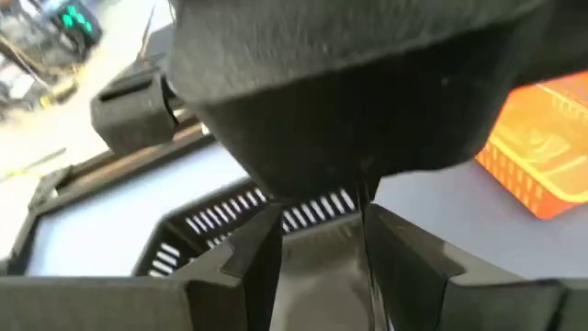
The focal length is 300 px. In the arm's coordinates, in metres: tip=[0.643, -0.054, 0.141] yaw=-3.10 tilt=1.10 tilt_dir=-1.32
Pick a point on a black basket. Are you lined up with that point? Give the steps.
Black basket: at (195, 228)
Going straight down, the gripper lands at: (384, 313)
Error right in the picture ≈ -0.122 m
Error up in the picture ≈ 0.057 m
Picture right, in the arm's axes = (cos(yaw), sin(yaw)) = (cos(-3.10), sin(-3.10)) = (-0.999, -0.042)
Picture up, in the arm's axes = (-sin(yaw), cos(yaw)) = (0.042, -0.999)
Move = error right × picture right + error up × picture up = -0.122 × (-0.999, -0.042) + 0.057 × (0.042, -0.999) = (0.124, -0.052) m
Goal = tip + move = (0.643, -0.054) + (0.124, -0.052) = (0.767, -0.106) m
Length of the move = √(0.124² + (-0.052)²) = 0.134 m
Lined up (within 0.02 m)? 0.134 ≥ 0.02, so no
